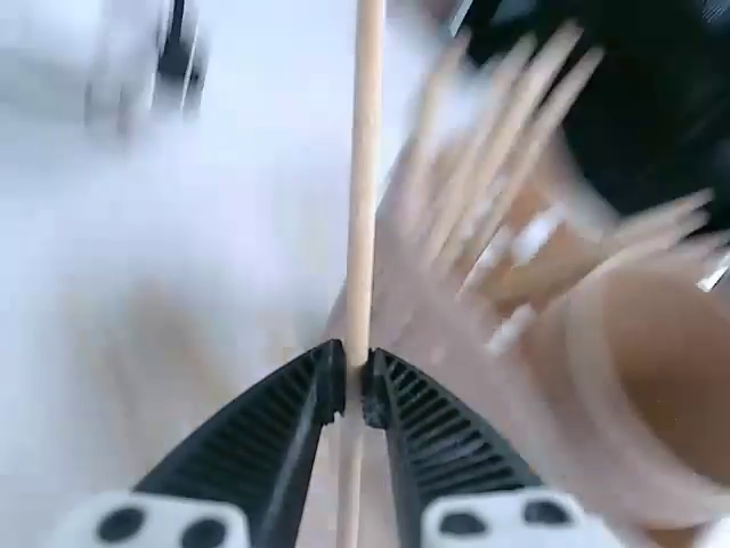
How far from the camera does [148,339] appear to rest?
11.21 inches

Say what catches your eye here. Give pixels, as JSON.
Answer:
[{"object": "basket", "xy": [457, 331]}, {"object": "paper cups", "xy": [649, 377]}]

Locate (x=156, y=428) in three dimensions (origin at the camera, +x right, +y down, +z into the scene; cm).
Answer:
(-11.2, 7.9, 26.4)

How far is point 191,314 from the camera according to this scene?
0.988 feet

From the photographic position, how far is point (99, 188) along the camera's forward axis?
31.9 centimetres

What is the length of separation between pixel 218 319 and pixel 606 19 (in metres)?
0.491

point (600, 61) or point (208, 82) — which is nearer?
point (208, 82)

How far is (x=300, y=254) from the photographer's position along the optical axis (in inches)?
13.88

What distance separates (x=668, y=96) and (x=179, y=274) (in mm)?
508

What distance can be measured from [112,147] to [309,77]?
17.5 cm

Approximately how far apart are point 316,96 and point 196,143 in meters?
0.115

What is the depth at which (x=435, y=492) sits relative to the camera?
8.4 cm

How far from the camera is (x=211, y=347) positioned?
29.5 centimetres

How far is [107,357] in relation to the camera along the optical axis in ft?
0.895

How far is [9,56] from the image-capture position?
1.102 feet

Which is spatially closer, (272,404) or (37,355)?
(272,404)

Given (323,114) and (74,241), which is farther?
(323,114)

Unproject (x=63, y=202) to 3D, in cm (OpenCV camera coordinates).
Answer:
(-18.5, -4.2, 30.5)
